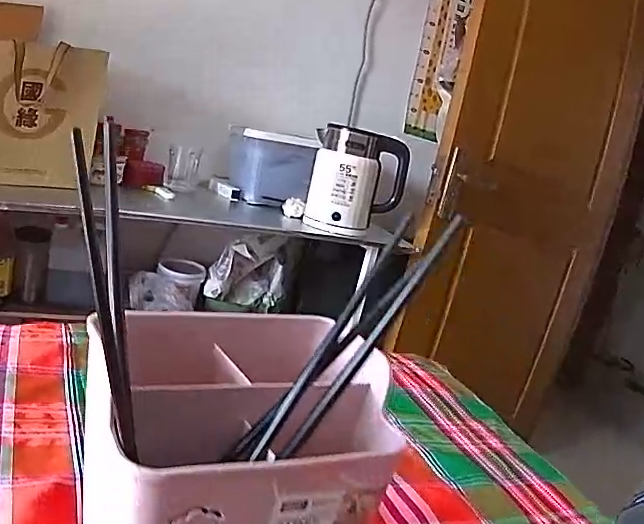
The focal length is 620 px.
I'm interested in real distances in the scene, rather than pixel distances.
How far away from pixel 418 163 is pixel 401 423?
144.1 centimetres

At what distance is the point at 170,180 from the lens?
60.44 inches

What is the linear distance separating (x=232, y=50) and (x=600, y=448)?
7.322 ft

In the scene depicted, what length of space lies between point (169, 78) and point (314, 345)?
4.476 ft

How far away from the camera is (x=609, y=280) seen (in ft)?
10.78

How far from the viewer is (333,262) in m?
1.63

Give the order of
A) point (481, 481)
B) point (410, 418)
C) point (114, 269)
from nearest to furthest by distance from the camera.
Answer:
point (114, 269), point (481, 481), point (410, 418)

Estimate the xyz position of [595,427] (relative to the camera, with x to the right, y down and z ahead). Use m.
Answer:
(1.380, 0.728, 2.769)

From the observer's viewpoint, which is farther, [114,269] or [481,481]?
[481,481]

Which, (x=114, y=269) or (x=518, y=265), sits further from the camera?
(x=518, y=265)

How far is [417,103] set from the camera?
189.5 cm

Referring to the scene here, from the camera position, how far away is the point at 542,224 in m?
1.71

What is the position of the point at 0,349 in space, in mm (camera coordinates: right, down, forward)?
(-290, 69, 501)

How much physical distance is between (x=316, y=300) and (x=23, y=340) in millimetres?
1177

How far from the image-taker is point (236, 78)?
162.6 cm

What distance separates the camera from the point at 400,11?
5.820ft

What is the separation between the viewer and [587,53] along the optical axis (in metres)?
1.60

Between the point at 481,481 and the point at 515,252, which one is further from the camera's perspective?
the point at 515,252

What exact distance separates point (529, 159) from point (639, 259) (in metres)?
2.30

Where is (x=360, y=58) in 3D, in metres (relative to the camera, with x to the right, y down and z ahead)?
(0.128, -0.613, 1.769)

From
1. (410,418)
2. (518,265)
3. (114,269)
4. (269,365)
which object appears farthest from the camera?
(518,265)

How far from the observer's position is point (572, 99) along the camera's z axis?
162.3 cm

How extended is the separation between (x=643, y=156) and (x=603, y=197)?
165.8 centimetres
